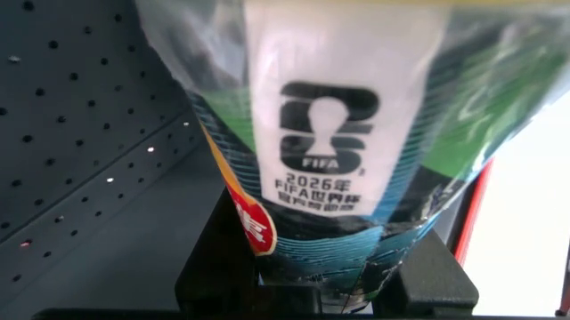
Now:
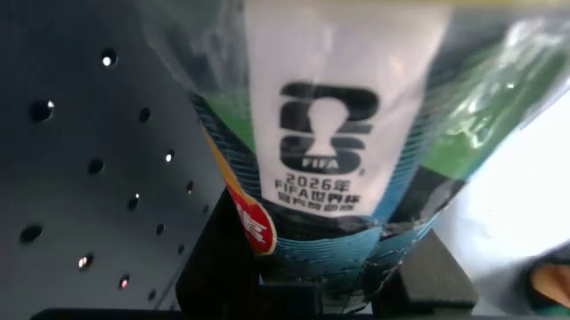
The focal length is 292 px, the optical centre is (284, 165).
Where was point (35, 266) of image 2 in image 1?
[102, 75]
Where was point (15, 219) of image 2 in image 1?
[102, 52]
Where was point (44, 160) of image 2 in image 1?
[115, 36]
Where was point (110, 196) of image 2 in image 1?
[134, 65]
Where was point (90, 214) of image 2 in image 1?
[125, 67]
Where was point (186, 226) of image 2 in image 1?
[167, 106]
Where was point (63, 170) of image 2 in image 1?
[120, 43]
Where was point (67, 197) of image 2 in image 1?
[119, 54]
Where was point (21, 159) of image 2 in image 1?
[109, 32]
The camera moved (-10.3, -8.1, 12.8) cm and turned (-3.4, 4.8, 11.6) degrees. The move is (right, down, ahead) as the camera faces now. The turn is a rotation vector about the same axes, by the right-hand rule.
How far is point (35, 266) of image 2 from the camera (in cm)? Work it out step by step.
Match in image 1: (102, 75)
Lens distortion: small
Corrected for the turn = (102, 75) rotated by (3.4, -4.8, -11.6) degrees = (45, 94)
Shift in y = 94 - 266 = -172 px
Pixels from centre = 94 - 165 = -71 px
Depth = (focal length * move down - pixels from centre * move ahead) / shift = (292 * (-8.1) - (-71) * 12.8) / (-172) = (-2365.2 - (-908.8)) / (-172) = -1456.4 / (-172) = 8.5 cm
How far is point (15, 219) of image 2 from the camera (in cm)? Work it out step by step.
Match in image 1: (102, 52)
Lens distortion: small
Corrected for the turn = (102, 52) rotated by (3.4, -4.8, -11.6) degrees = (38, 69)
Shift in y = 69 - 219 = -150 px
Pixels from centre = 69 - 165 = -96 px
Depth = (focal length * move down - pixels from centre * move ahead) / shift = (292 * (-8.1) - (-96) * 12.8) / (-150) = (-2365.2 - (-1228.8)) / (-150) = -1136.4 / (-150) = 7.6 cm
